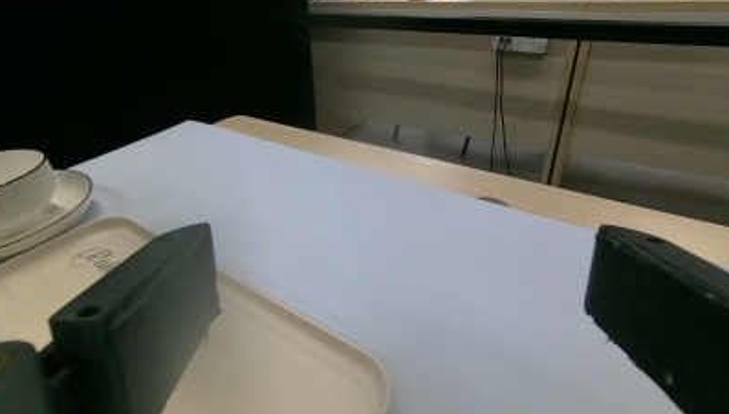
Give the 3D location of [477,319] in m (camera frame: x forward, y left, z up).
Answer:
(0.298, -0.085, -0.085)

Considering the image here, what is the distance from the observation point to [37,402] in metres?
0.049

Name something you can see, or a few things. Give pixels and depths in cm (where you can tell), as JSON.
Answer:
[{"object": "tray", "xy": [325, 378], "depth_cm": 26.0}, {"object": "white bowl", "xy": [8, 180]}, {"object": "plate", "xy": [63, 198], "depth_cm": 46.3}]

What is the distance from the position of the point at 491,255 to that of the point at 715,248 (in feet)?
0.732

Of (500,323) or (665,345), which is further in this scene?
(500,323)

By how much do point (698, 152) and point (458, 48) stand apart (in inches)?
33.65

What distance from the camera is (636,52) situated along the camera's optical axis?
121.6 cm

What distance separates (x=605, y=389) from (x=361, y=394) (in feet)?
0.499

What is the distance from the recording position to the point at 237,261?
37.3cm

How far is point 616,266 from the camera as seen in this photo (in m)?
0.079

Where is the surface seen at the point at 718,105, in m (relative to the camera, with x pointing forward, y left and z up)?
(1.180, -1.054, 0.303)

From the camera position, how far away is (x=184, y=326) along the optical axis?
0.251 feet

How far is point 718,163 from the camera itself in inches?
49.38

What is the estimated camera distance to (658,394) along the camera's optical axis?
9.46 inches

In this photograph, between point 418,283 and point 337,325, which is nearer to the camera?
point 337,325

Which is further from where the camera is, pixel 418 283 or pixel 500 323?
pixel 418 283

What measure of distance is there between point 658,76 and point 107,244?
1.490 metres

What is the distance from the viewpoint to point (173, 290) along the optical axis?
72mm
